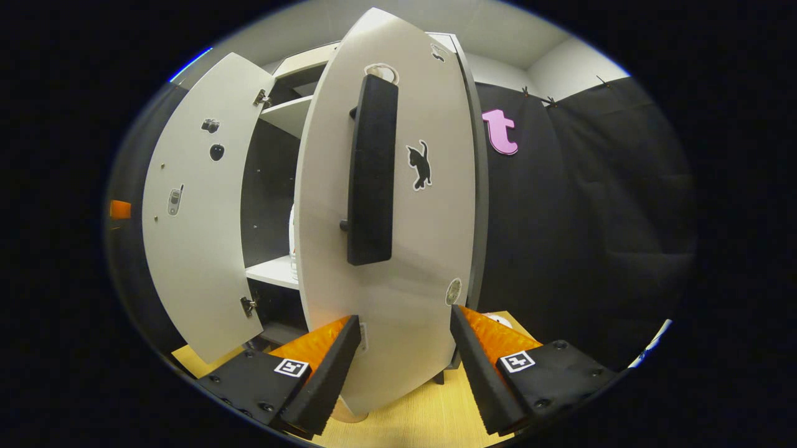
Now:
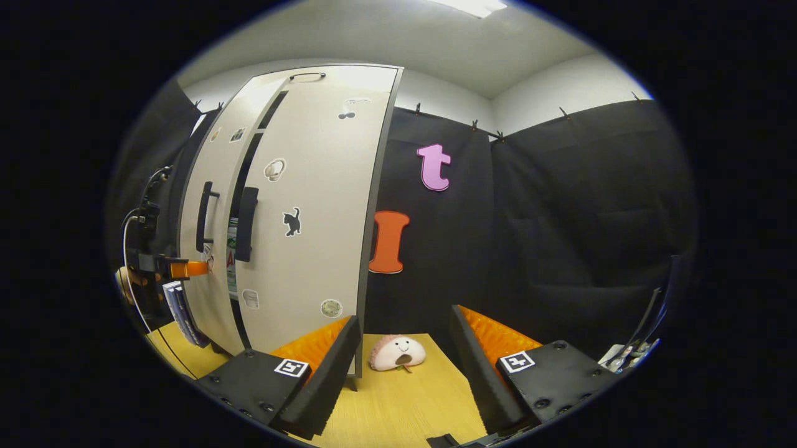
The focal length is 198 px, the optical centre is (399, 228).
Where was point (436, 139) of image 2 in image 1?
[493, 104]
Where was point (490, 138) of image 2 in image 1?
[544, 103]
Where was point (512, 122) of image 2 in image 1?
[554, 90]
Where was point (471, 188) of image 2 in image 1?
[540, 151]
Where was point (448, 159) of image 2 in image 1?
[512, 123]
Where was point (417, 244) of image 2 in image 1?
[498, 214]
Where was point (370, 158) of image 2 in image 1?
[467, 108]
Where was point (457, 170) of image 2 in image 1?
[522, 134]
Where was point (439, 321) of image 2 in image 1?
[520, 296]
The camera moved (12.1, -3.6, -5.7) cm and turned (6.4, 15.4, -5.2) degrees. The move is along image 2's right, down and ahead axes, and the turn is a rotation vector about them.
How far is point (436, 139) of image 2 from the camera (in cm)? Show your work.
Match in image 1: (493, 104)
Lens distortion: too large to triangulate
Depth ≈ 99.9 cm
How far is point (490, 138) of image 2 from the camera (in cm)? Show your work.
Match in image 1: (544, 103)
Lens distortion: too large to triangulate
Depth ≈ 110.1 cm
